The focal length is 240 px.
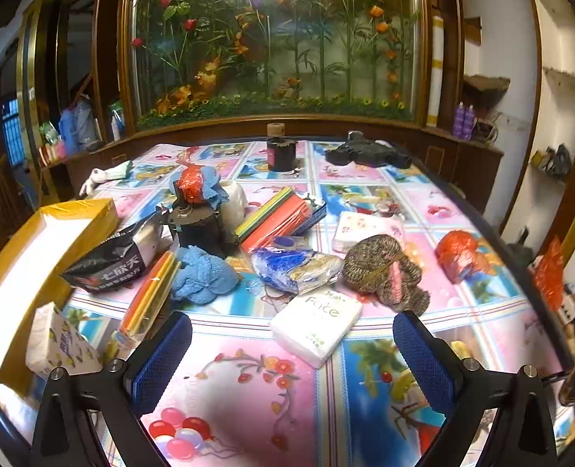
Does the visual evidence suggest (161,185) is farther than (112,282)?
Yes

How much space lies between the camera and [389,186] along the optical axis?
1.354 feet

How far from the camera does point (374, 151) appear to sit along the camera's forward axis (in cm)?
49.3

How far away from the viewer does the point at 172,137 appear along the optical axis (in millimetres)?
1278

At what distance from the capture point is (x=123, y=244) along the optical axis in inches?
7.94

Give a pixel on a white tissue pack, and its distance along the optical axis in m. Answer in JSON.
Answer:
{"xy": [316, 326], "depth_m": 0.164}

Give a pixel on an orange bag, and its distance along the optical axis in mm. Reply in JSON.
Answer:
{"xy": [458, 255], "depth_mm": 213}

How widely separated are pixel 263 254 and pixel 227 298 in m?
0.053

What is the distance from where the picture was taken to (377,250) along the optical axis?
0.653 feet

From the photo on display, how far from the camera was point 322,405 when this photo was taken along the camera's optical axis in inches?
5.28

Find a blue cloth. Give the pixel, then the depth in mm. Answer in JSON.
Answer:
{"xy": [202, 275], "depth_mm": 194}

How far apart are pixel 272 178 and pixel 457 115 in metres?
1.333

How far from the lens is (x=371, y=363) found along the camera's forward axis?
0.518 ft

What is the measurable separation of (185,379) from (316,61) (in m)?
1.476

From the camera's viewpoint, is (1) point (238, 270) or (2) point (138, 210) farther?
(2) point (138, 210)

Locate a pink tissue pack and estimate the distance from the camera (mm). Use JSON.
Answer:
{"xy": [365, 227], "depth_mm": 261}

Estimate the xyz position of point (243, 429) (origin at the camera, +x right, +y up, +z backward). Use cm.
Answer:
(-2.9, -12.6, -11.9)

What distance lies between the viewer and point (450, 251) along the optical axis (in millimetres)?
223

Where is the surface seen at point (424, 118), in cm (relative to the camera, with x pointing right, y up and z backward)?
(80.9, 69.8, -117.5)

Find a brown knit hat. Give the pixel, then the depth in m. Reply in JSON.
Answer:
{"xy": [383, 273], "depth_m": 0.194}

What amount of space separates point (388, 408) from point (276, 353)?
0.308 ft

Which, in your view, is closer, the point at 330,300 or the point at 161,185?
the point at 330,300
